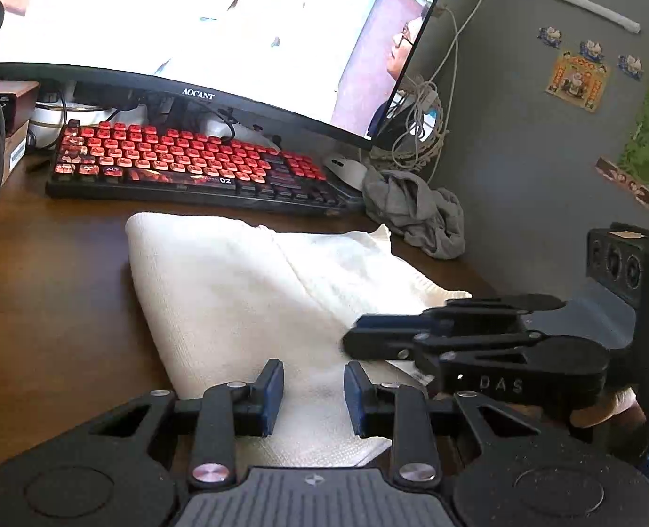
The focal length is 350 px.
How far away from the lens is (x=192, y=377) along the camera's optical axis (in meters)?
0.143

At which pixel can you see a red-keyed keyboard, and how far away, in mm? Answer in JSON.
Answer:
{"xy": [189, 168], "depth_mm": 330}

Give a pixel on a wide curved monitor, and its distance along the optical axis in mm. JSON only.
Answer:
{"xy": [204, 41], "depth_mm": 344}

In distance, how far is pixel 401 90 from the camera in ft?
1.868

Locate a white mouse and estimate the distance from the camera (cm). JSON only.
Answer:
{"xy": [347, 170], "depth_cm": 54.8}

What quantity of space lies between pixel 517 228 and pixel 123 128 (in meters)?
0.563

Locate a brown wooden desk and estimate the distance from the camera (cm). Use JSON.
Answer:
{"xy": [58, 290], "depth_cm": 16.7}

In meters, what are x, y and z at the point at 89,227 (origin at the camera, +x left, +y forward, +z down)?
(0.182, 0.229, -0.032)

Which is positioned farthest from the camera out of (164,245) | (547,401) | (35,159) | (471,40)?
(471,40)

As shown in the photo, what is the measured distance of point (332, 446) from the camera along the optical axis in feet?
0.476

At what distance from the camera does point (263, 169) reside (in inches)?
16.27

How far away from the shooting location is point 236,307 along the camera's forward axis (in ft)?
0.626

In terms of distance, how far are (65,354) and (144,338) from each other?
0.048 m

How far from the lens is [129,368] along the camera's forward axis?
0.503 ft

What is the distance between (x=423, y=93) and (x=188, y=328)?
0.582 meters

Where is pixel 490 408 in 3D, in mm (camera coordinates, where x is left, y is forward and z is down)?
(-45, 81, 38)

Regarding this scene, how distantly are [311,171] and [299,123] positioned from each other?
79mm

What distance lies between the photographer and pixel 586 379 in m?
0.122

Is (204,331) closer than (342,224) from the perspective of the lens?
Yes

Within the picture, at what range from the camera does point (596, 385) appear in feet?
0.394

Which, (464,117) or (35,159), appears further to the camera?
(464,117)

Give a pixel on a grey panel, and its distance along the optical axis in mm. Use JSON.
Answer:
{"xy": [528, 149], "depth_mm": 474}
